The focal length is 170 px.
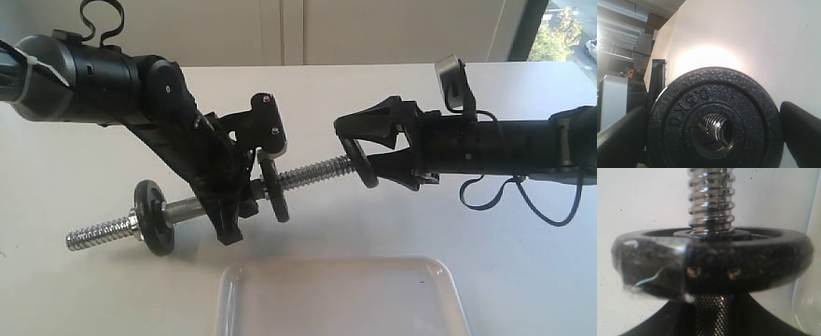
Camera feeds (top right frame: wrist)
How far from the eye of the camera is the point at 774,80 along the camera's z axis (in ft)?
0.58

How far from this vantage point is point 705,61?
36.6cm

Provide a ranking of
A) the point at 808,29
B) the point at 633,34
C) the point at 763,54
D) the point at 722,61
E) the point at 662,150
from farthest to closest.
the point at 633,34 → the point at 722,61 → the point at 763,54 → the point at 808,29 → the point at 662,150

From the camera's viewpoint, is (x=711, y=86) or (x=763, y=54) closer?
(x=711, y=86)

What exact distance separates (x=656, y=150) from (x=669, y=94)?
29mm

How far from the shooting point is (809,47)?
6.08 inches

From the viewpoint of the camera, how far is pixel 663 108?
9.1 cm

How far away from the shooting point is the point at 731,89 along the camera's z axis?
0.10m

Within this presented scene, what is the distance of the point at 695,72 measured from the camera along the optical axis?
0.10 metres

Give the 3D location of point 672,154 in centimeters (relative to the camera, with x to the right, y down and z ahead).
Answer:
(-1.8, 4.1, 8.9)

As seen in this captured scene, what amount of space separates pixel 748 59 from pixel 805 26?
0.08 metres

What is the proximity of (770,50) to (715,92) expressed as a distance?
0.13m

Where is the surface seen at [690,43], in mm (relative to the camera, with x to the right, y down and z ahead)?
(-54, -98, 518)

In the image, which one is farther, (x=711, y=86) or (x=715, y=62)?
(x=715, y=62)

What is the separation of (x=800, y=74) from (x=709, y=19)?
318mm

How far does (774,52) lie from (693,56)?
28.3cm

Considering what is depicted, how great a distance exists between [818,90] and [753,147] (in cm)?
7.9

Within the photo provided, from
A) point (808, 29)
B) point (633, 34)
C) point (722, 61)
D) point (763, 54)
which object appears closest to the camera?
point (808, 29)

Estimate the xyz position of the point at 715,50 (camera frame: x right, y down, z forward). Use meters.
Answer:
(0.013, -0.049, 0.337)

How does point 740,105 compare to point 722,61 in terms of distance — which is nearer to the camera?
point 740,105

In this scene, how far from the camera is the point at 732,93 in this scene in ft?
0.31

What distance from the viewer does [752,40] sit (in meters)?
0.23

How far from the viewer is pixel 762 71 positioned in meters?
0.20
